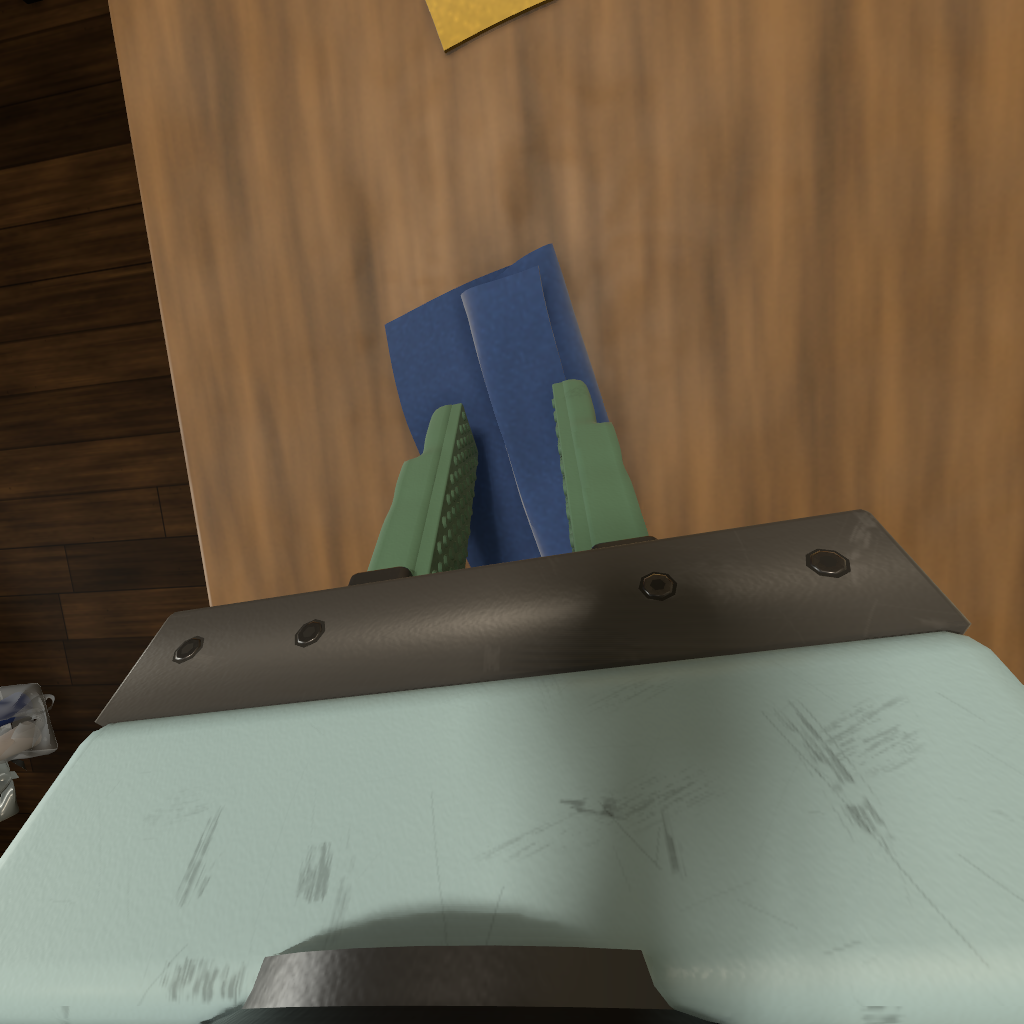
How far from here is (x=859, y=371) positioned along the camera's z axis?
151 millimetres

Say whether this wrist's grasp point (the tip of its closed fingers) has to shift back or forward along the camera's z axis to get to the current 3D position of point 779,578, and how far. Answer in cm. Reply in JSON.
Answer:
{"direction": "back", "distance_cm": 9.3}

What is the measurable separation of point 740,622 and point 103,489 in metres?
1.473

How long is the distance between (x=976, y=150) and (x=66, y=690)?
5.880 ft

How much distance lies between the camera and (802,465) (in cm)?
15.7

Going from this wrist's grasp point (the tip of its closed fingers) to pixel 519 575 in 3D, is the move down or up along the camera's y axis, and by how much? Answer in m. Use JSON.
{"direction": "down", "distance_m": 0.040}

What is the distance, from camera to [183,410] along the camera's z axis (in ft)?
0.602

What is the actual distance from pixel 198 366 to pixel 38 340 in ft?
4.566

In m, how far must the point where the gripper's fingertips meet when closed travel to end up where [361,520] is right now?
0.076

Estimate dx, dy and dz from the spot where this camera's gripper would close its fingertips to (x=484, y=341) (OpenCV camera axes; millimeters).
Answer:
(-10, -27, 2)

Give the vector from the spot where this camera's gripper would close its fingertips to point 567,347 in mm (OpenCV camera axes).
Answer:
(18, -25, 3)

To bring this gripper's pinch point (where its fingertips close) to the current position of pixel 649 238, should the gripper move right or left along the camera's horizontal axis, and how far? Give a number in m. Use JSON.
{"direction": "right", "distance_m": 0.046}

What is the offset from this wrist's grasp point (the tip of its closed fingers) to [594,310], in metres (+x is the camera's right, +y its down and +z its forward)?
(0.029, -0.040, 0.009)

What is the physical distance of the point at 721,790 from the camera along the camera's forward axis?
4.1cm

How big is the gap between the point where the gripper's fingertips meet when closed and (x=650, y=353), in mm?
55

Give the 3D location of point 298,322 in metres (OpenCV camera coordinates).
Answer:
(-0.082, -0.073, 0.173)

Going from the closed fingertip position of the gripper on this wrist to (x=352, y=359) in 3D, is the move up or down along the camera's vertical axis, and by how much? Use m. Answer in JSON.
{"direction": "up", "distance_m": 0.028}

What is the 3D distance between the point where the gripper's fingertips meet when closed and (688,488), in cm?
6.8

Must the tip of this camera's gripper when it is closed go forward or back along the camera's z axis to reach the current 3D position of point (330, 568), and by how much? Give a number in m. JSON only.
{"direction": "forward", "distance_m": 0.035}

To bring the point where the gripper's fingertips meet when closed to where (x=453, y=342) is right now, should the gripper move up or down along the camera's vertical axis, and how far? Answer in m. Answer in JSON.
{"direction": "up", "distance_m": 0.031}
